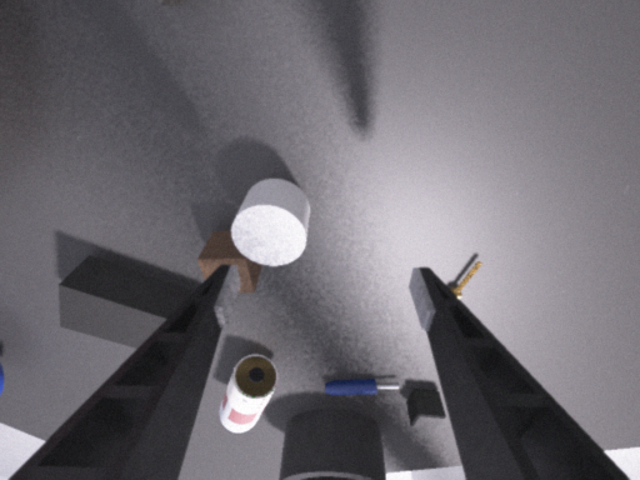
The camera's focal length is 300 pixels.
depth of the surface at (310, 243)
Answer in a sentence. It's roughly 161 mm from the lens.
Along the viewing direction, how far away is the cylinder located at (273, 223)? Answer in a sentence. It's about 124 mm away.
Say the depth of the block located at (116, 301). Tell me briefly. Maybe 161 mm.
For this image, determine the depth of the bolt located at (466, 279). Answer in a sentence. The depth is 166 mm.
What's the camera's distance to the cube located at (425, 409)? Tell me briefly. Roughly 234 mm.
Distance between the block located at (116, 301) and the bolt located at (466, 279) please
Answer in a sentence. It's about 192 mm.
